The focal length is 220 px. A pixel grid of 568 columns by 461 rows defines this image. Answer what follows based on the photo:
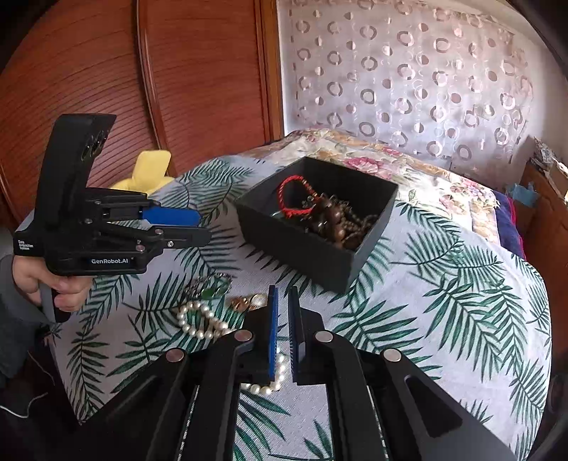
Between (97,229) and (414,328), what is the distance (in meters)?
0.264

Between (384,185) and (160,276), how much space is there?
0.274 metres

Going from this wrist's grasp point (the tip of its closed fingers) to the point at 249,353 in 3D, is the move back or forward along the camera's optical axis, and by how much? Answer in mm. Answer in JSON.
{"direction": "back", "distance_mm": 55}

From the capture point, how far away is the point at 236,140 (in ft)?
3.664

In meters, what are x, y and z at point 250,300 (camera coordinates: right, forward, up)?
(-0.029, 0.188, -0.055)

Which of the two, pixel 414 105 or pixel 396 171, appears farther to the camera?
pixel 414 105

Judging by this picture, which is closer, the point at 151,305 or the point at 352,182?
the point at 151,305

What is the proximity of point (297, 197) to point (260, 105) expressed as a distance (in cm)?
114.7

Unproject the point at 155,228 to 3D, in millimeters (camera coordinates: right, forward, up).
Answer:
(-98, 148, 8)

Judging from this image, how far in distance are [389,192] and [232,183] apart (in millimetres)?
248

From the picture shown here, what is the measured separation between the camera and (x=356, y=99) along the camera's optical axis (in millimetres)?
1614

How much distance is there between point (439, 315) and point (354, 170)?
0.185 meters

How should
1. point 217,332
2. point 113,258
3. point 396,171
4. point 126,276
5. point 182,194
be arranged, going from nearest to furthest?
point 113,258, point 217,332, point 126,276, point 182,194, point 396,171

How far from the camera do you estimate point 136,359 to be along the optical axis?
5.68 inches

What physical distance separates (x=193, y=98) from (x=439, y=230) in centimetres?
102.8

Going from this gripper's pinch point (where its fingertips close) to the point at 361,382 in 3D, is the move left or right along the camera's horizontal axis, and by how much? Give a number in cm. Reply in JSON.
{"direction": "right", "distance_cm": 2.4}

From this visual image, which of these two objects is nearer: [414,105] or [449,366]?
[449,366]

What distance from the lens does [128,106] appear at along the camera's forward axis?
573mm

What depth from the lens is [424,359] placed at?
13.1 cm

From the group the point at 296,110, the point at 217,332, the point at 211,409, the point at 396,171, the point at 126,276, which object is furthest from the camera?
the point at 296,110

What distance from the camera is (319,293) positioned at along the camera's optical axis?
192 mm

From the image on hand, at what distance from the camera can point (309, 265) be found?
0.621ft

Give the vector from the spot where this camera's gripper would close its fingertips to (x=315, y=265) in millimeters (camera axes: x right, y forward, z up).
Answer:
(27, 55, 14)

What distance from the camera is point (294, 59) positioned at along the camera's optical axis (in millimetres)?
1617

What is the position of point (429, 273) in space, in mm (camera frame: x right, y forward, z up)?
(156, 193, -36)

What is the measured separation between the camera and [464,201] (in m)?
0.770

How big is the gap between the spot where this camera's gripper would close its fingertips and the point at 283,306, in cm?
6.0
